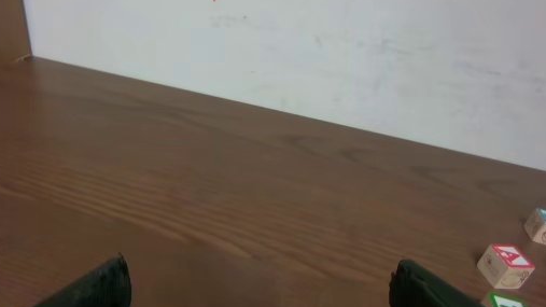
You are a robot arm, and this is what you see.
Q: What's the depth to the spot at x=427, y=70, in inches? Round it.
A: About 21 in from the camera.
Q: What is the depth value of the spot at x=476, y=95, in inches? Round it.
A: About 22 in.
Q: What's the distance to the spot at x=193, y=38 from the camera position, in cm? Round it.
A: Approximately 59 cm.
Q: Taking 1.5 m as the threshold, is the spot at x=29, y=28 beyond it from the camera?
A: Nope.
